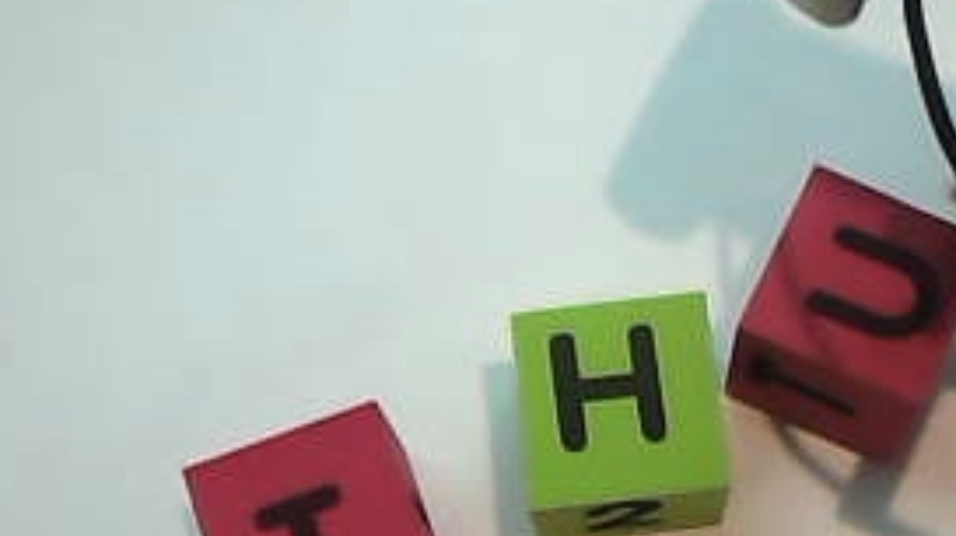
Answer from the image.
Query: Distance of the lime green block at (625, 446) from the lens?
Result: It's about 39.3 cm away.
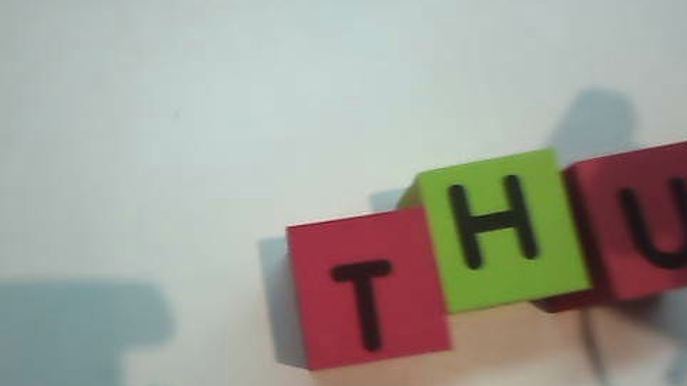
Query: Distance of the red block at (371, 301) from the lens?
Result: It's about 22.9 cm away.
